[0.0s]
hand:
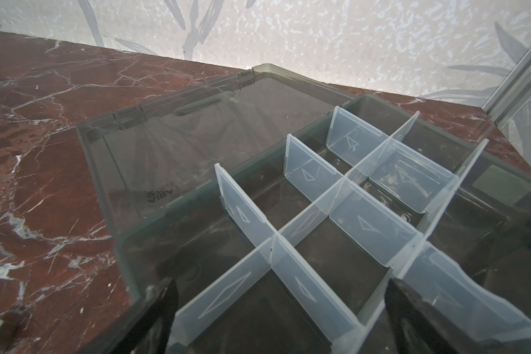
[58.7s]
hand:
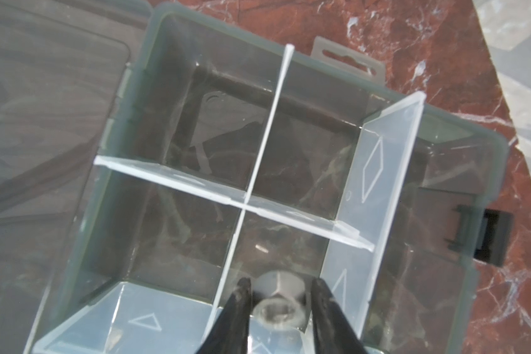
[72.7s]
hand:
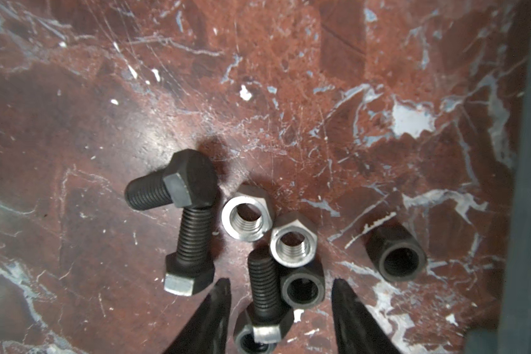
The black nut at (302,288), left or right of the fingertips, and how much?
right by 14 mm
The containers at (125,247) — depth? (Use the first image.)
134 mm
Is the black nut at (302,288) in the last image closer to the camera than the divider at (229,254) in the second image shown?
yes
